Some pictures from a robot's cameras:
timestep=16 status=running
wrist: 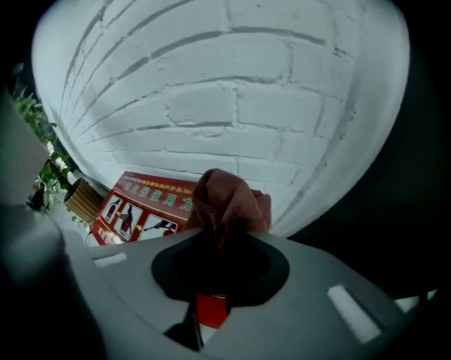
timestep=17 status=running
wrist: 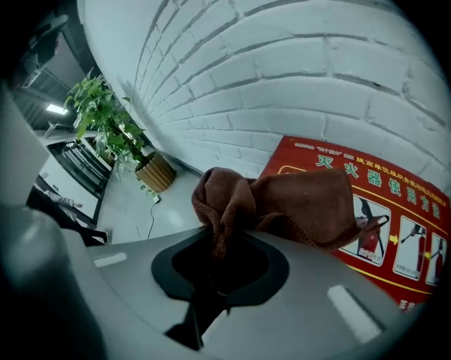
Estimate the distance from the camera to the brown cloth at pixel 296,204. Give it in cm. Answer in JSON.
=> {"value_cm": 10.2}
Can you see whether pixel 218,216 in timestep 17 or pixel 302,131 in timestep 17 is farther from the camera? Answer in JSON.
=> {"value": "pixel 302,131 in timestep 17"}
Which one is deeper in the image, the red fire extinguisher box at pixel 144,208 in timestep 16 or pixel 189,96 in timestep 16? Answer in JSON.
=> {"value": "red fire extinguisher box at pixel 144,208 in timestep 16"}
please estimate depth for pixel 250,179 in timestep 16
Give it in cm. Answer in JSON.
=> {"value_cm": 22.7}
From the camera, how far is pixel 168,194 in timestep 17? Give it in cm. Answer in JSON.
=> {"value_cm": 108.0}
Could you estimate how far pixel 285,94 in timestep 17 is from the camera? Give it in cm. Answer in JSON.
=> {"value_cm": 14.6}
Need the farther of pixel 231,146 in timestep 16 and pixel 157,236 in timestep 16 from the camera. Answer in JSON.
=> {"value": "pixel 231,146 in timestep 16"}
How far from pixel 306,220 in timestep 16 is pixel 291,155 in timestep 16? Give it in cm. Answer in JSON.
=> {"value_cm": 24.2}
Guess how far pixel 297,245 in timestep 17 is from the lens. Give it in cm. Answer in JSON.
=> {"value_cm": 6.2}
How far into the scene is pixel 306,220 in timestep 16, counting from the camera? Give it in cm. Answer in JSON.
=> {"value_cm": 26.7}
